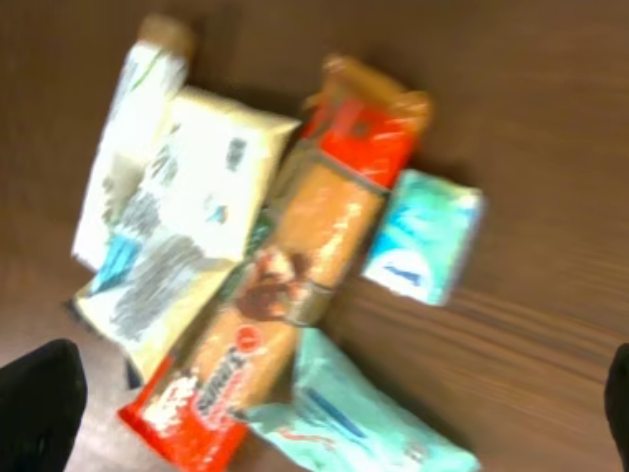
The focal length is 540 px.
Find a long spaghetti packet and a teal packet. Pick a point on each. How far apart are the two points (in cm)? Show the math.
Long spaghetti packet: at (345, 161), depth ≈ 35.7 cm
Teal packet: at (422, 240), depth ≈ 33.3 cm
Gap across the image ≈ 6.9 cm
Depth gap = 35.7 − 33.3 = 2.4 cm
Total distance = √(gap across the image² + depth gap²) = √(6.9² + 2.4²) = 7.3 cm
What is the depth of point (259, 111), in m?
0.443
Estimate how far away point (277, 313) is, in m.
0.360
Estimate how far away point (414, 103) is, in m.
0.352
